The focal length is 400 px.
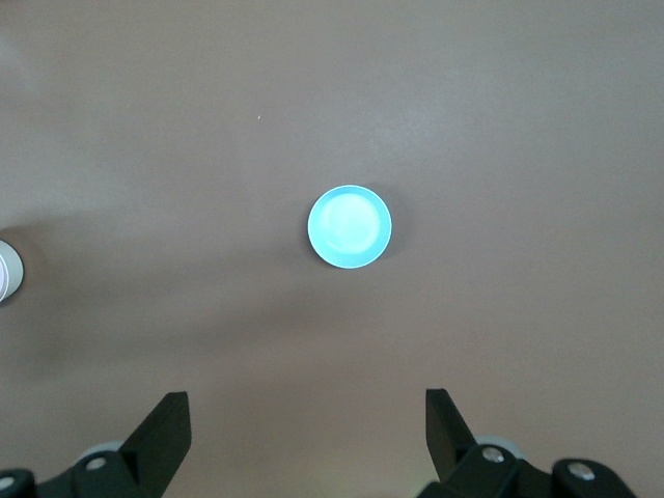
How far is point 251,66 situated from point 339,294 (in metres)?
0.369

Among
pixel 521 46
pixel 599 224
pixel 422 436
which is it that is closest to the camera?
pixel 521 46

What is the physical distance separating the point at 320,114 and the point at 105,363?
1.773 ft

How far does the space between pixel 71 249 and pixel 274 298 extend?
337mm

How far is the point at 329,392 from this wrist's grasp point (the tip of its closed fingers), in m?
0.536

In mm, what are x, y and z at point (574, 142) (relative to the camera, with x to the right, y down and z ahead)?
(358, -161, 594)

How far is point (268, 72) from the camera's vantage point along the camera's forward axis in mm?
590

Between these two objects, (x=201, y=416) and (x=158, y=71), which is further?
(x=201, y=416)

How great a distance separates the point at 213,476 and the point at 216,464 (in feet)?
0.085

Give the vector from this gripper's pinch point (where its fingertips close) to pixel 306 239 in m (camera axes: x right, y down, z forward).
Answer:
(-0.033, -0.078, 0.466)

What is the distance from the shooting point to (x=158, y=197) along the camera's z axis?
62.4cm

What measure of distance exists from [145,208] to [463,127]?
1.650 ft

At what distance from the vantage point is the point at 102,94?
1.972ft

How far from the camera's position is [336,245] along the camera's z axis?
0.629 m

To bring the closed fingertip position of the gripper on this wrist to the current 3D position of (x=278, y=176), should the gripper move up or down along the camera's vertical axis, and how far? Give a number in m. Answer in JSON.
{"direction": "up", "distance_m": 0.173}

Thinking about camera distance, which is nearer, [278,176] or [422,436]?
[278,176]

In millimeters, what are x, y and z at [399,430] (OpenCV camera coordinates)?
(110, 304, 676)

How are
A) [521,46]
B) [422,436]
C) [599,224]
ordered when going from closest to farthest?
[521,46] → [599,224] → [422,436]

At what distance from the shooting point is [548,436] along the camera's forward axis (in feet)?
2.207

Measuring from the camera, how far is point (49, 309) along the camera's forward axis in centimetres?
65.8

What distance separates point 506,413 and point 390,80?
568 millimetres

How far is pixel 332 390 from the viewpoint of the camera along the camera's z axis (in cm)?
66.9

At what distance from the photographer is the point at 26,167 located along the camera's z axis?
0.622 metres

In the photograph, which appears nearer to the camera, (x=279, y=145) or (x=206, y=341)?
(x=279, y=145)

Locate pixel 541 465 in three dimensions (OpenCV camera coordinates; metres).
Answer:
(0.353, 0.368, 0.680)

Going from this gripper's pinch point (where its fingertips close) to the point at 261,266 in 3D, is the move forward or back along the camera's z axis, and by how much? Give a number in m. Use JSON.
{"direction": "forward", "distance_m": 0.474}

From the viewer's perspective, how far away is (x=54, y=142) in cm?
61.4
